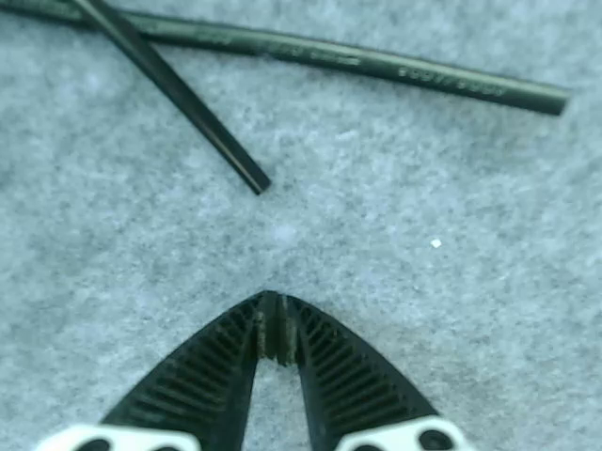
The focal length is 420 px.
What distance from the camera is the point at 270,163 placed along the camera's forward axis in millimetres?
98

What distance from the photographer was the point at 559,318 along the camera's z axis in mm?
113

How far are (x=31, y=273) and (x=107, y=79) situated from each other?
5.8 centimetres

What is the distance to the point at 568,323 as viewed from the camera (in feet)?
0.372

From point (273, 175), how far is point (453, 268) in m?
0.050

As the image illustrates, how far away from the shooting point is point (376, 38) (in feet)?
0.278

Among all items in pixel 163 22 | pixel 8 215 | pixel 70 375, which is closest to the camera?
pixel 163 22

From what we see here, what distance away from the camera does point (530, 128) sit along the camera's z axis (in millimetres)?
90

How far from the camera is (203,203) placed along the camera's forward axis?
10.3 centimetres

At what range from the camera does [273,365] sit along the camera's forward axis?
123mm

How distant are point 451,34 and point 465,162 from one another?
0.026m

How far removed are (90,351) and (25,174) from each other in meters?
0.055

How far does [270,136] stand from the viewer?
3.73 inches

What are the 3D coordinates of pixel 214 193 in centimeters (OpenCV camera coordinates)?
(-2.3, -0.8, 10.2)

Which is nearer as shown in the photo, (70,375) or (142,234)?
(142,234)

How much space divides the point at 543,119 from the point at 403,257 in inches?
1.68

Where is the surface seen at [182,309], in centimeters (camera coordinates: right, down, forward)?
(-3.5, 2.3, 11.7)

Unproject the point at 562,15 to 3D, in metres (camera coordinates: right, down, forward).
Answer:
(0.048, -0.040, 0.081)

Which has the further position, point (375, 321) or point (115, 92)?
point (375, 321)

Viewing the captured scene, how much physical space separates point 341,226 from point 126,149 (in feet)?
0.173

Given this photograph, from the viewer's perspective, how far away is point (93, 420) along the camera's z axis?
0.137 m

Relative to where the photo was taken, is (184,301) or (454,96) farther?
(184,301)

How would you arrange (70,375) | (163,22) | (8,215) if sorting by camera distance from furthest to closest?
(70,375) → (8,215) → (163,22)
